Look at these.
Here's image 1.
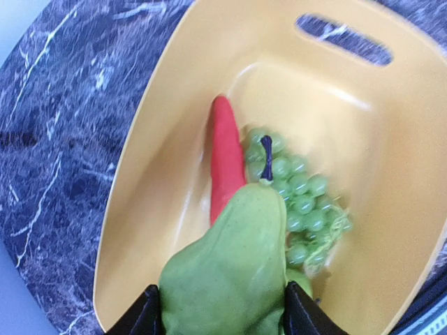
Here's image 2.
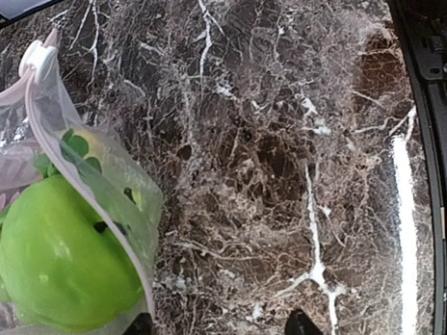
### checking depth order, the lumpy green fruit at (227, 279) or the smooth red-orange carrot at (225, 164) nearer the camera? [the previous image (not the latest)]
The lumpy green fruit.

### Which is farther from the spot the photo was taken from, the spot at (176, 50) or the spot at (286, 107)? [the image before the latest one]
The spot at (286, 107).

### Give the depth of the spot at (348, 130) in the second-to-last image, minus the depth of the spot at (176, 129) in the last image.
-5 inches.

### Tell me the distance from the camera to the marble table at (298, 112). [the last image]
13 inches.

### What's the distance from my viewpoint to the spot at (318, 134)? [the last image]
12 inches.

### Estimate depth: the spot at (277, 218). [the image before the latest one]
3 inches.

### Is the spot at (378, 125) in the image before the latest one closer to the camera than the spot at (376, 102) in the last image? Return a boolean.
True

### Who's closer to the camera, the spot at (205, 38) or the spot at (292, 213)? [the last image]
The spot at (292, 213).

